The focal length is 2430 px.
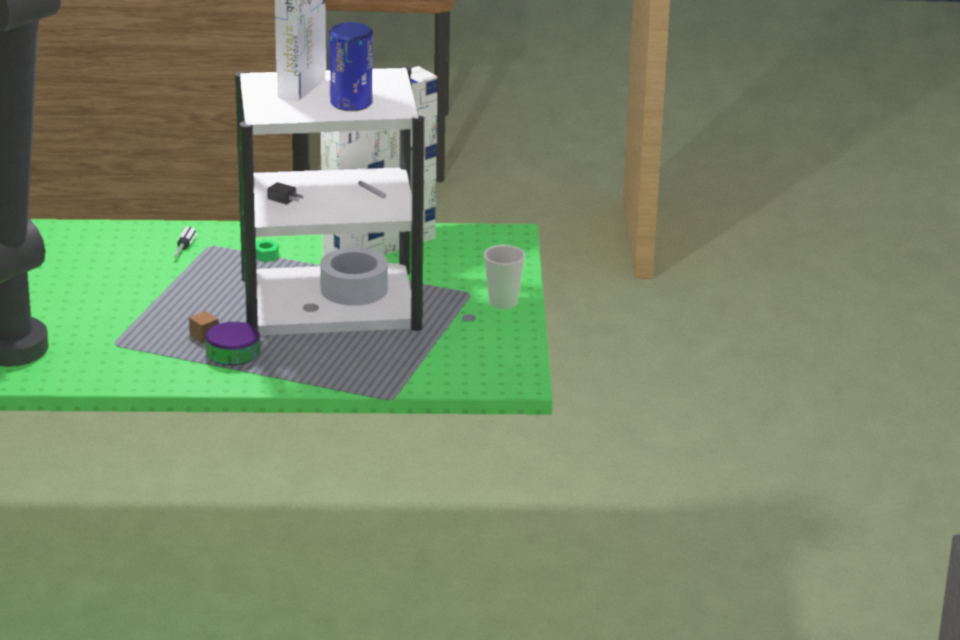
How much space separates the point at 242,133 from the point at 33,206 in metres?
1.814

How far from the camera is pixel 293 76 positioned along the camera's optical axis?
3700 mm

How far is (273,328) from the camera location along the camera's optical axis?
12.531 feet

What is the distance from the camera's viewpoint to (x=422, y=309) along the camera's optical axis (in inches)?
150.89

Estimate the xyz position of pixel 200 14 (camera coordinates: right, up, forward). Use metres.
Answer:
(-0.589, 0.644, 5.131)

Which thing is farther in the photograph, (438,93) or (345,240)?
(438,93)

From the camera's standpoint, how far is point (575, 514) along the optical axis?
14.948 ft

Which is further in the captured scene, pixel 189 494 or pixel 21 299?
pixel 189 494

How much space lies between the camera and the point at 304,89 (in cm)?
372.7

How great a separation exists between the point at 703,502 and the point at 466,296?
0.878m

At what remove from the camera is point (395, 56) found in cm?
643.6

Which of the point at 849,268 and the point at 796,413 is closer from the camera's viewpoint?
the point at 796,413

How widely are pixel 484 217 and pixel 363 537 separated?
1331mm

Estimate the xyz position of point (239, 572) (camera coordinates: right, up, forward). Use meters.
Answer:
(-0.432, -0.454, 4.372)

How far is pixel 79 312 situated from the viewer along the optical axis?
3.879m

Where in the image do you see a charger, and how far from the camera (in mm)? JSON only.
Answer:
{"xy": [283, 193], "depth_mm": 3786}

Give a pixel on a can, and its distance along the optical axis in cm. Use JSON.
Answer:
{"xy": [232, 343], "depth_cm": 372.8}

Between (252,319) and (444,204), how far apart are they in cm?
192.0

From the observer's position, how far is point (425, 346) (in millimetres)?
3802
